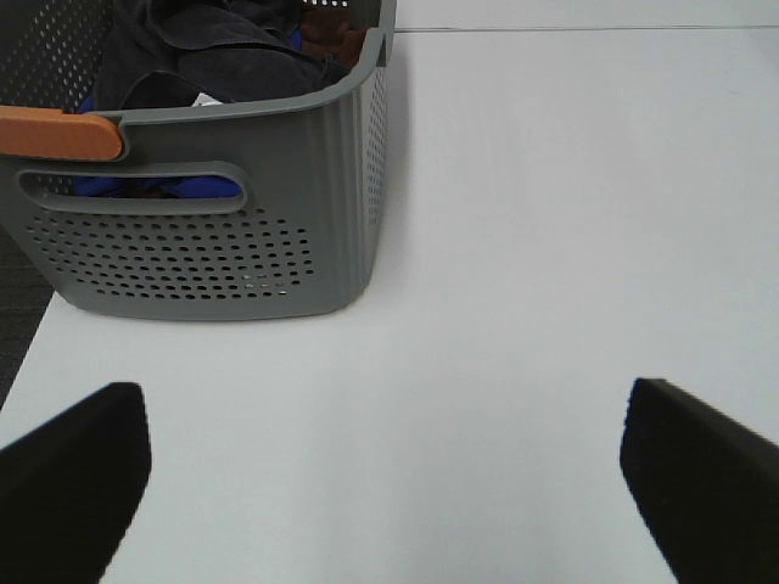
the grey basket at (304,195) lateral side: left
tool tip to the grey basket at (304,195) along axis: 22.6 centimetres
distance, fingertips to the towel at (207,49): 44.2 centimetres
